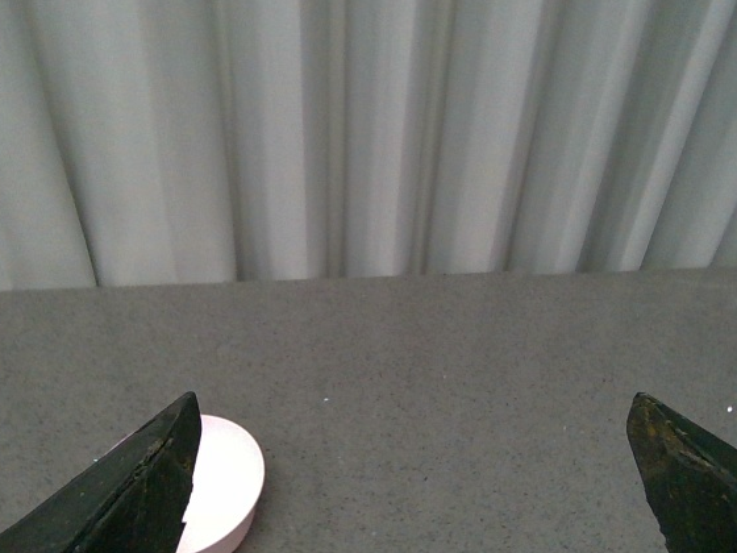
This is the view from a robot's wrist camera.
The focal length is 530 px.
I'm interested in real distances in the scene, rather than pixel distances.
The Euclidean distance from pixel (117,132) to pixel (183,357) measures 0.259 metres.
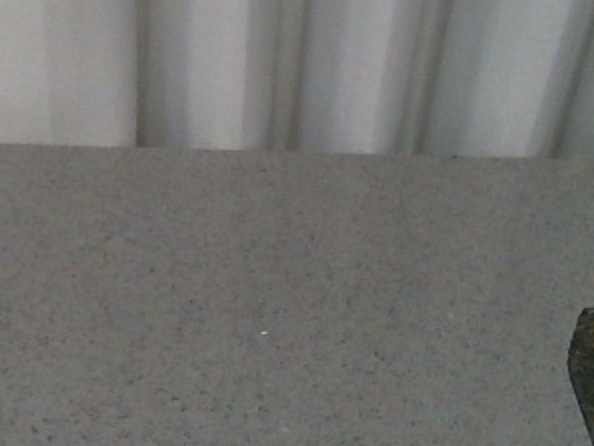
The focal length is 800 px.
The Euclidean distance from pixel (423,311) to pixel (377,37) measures 0.249 metres.
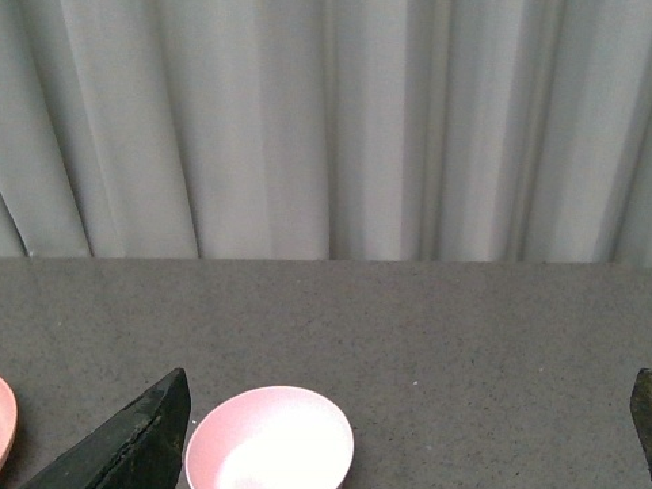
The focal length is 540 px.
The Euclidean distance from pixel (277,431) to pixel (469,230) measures 0.395 metres.
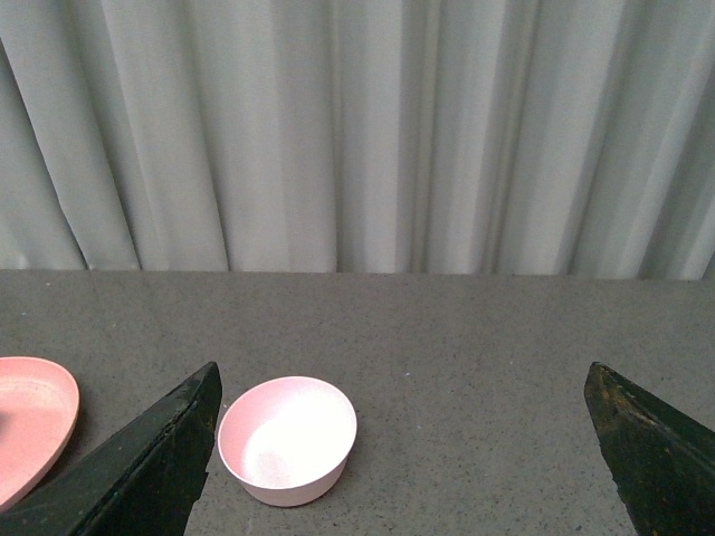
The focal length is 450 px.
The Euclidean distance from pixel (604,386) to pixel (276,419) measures 0.400 metres.
